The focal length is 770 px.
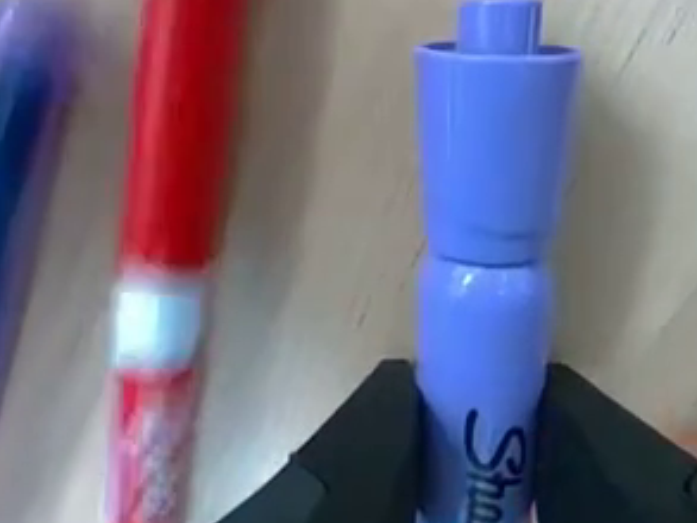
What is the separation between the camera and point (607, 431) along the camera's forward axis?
80 mm

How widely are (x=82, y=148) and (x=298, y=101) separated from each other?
0.094 ft

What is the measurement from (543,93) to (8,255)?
0.071m

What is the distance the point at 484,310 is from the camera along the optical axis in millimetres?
83

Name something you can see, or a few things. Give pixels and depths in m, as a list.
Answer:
- red marker (177,193): 0.094 m
- purple marker (486,265): 0.083 m

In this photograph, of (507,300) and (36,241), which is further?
(36,241)

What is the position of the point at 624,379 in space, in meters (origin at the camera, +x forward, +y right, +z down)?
(0.105, 0.039, 0.017)

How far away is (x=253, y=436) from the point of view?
0.114m

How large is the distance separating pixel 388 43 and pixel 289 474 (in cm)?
5.2

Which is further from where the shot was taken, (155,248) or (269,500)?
(155,248)

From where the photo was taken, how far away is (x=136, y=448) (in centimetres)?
10.7

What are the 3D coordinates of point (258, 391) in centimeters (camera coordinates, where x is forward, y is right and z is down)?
(11.2, -1.3, 1.9)

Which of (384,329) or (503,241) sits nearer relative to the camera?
(503,241)

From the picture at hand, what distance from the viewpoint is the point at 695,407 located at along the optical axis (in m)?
0.106

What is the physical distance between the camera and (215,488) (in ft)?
0.388

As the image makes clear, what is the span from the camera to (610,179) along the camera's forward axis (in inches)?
3.78

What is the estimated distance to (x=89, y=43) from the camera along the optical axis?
0.097 m
